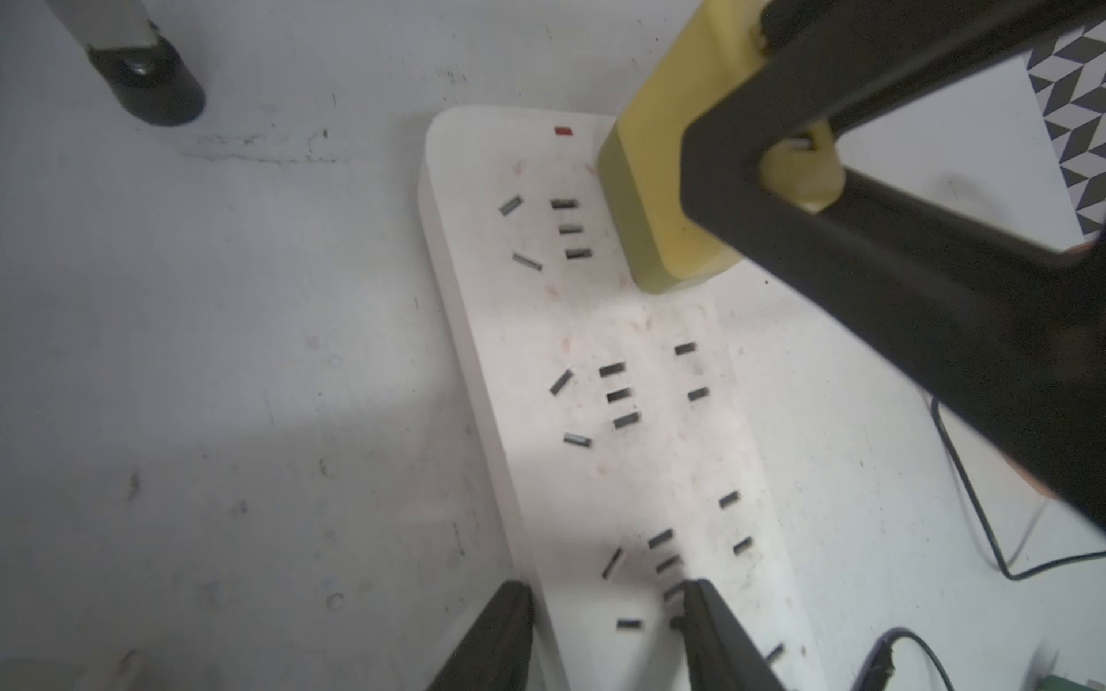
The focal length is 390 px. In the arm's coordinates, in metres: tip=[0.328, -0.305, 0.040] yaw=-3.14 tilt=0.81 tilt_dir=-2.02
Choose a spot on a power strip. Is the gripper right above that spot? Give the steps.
Power strip: at (599, 334)
Spot straight below the gripper: (569, 574)
Error right in the picture ≈ 0.005 m
Error up in the picture ≈ 0.056 m
Picture right, in the arm's axes = (cos(yaw), sin(yaw)) = (cos(-3.14), sin(-3.14)) = (-1.000, -0.002)
Picture up, in the arm's axes = (-sin(yaw), cos(yaw)) = (0.002, -1.000)
Move = error right × picture right + error up × picture up = 0.005 × (-1.000, -0.002) + 0.056 × (0.002, -1.000) = (-0.005, -0.056) m
New position = tip + move = (0.328, -0.305) + (-0.005, -0.056) = (0.323, -0.361) m
Distance to move = √((-0.005)² + (-0.056)²) = 0.056 m
Lined up (within 0.02 m)? 0.056 ≥ 0.02, so no
